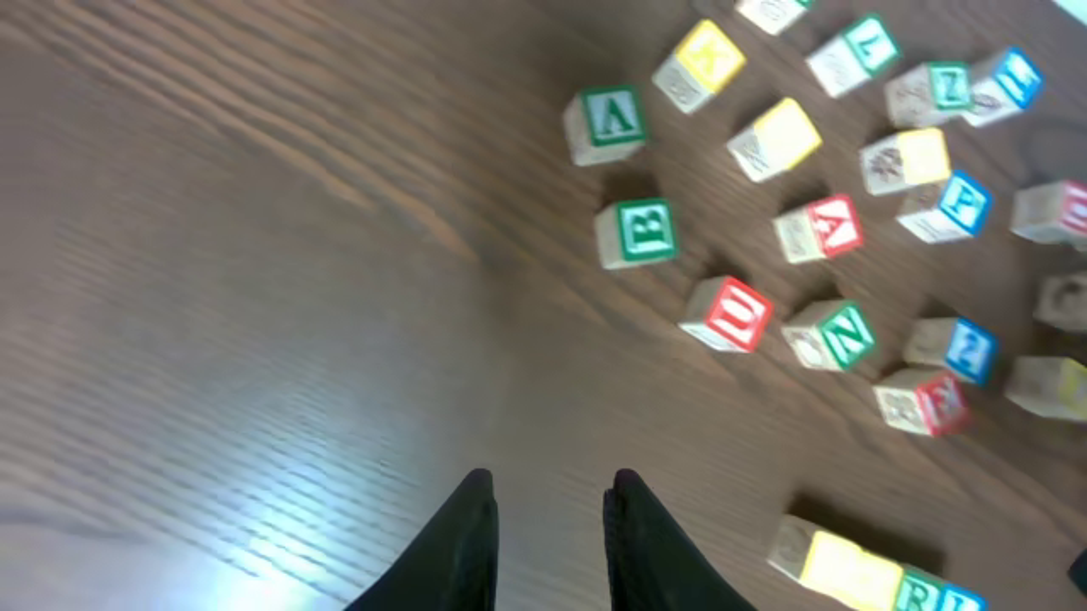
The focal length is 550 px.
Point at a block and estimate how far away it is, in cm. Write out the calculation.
Location: (707, 60)
Endpoints: (678, 47), (721, 91)
Apparent span = √((721 − 678)² + (91 − 47)²) = 62 px
Real span ≈ 3.2 cm
Depth = focal length × real span ÷ apparent span = 550 × 3.2 ÷ 62 = 28.4 cm
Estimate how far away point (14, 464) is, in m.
0.236
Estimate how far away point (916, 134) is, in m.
0.318
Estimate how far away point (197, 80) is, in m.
0.260
